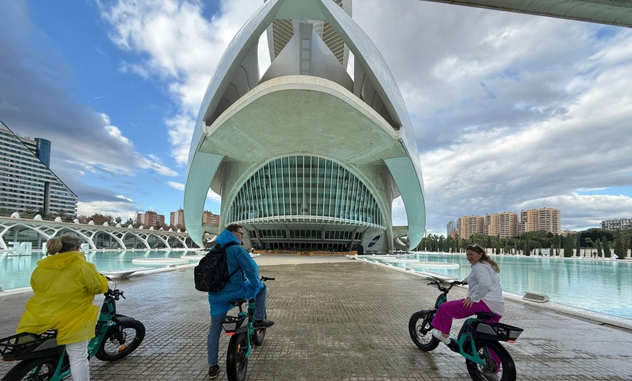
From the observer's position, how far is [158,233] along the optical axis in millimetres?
75938

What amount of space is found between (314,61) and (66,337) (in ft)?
125

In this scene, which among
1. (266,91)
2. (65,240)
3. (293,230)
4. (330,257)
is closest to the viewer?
(65,240)

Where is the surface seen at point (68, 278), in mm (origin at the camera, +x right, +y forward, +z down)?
(-2129, 2846, 753)

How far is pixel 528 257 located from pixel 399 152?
91.2ft

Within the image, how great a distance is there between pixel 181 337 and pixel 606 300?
13610 mm

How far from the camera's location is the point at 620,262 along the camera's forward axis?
36.6 m

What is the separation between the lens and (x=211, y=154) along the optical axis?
127ft

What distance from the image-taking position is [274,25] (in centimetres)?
4800

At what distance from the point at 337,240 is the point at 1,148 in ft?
229

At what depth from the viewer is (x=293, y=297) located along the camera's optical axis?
865cm

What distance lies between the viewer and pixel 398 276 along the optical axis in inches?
560

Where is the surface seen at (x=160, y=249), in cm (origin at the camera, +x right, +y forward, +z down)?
(-3420, 7256, 1299)

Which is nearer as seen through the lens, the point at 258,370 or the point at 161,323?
the point at 258,370

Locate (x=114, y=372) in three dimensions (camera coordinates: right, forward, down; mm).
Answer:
(-2222, 3645, 2006)

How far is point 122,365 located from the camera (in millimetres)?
3861

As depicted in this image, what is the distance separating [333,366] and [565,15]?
200 inches

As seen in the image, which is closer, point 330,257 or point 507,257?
point 330,257

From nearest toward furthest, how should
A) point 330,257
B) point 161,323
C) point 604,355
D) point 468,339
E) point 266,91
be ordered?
point 468,339 → point 604,355 → point 161,323 → point 266,91 → point 330,257

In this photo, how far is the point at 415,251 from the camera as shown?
75.6 metres

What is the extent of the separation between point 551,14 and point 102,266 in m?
25.6

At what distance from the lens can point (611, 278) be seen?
62.8ft

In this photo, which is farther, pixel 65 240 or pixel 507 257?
pixel 507 257
